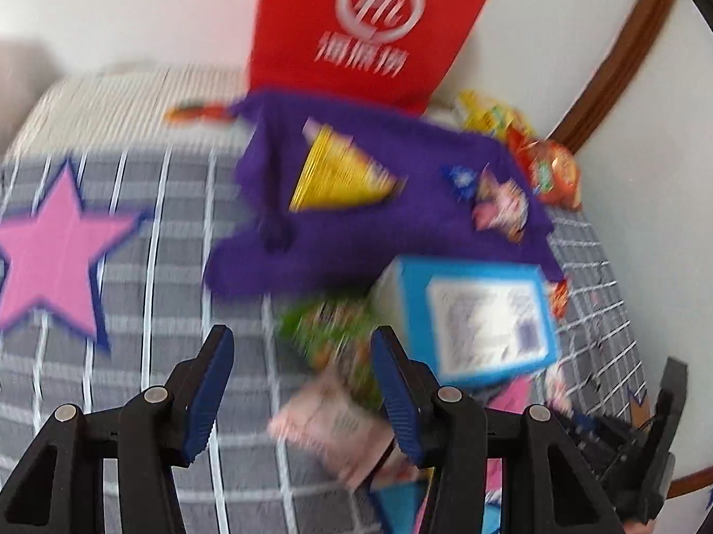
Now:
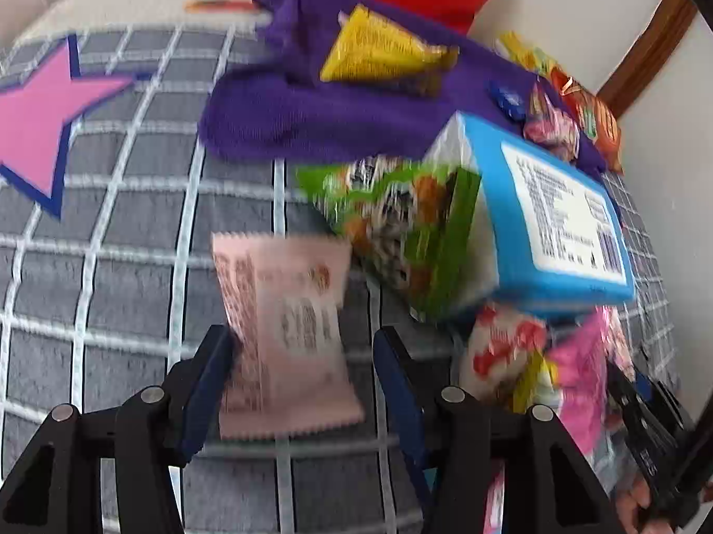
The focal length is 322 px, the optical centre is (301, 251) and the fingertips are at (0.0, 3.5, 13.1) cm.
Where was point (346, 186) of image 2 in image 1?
[314, 327]
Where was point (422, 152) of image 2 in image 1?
[370, 285]
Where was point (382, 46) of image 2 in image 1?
[341, 178]
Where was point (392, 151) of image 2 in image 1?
[349, 293]
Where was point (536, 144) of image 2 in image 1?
[479, 234]
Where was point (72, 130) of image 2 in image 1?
[97, 273]
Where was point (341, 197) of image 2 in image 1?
[312, 335]
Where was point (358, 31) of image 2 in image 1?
[320, 164]
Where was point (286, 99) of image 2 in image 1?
[268, 263]
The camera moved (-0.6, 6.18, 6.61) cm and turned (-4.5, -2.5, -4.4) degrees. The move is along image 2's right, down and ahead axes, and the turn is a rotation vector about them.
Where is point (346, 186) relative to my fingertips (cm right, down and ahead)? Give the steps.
In image 1: (314, 327)
Lens distortion: small
Without the rotation = (314, 327) rotated by (4.5, 2.5, 4.4) degrees = (323, 302)
Disparity in y = 302 - 186 = 116 px
Pixels from centre = 302 - 251 = 51 px
Depth = (focal length * move down - pixels from centre * move ahead) / disparity = (322 * 6.18 - 51 * 6.61) / 116 = (1989.96 - 337.11) / 116 = 1652.85 / 116 = 14.2 cm
Right of the camera = (x - centre x) * depth / focal length = (346 - 301) * 14.2 / 322 = 2.0 cm
Down from the camera = (y - centre y) * depth / focal length = (186 - 251) * 14.2 / 322 = -2.9 cm
From the fingertips = (right, down, depth) - fingertips = (2.0, -2.9, 14.2) - (0.0, 3.5, 13.1) = (2.0, -6.4, 1.1) cm
Between the fingers? no
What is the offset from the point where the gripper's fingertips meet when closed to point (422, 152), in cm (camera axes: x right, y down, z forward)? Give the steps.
In image 1: (370, 285)
Lens distortion: too large to triangulate
Estimated depth ~ 16.2 cm
Right of the camera ~ 6.6 cm
Down from the camera ~ -5.4 cm
From the fingertips = (right, down, depth) - fingertips = (6.6, -5.4, 16.2) - (0.0, 3.5, 13.1) = (6.6, -8.9, 3.1) cm
Between the fingers? no
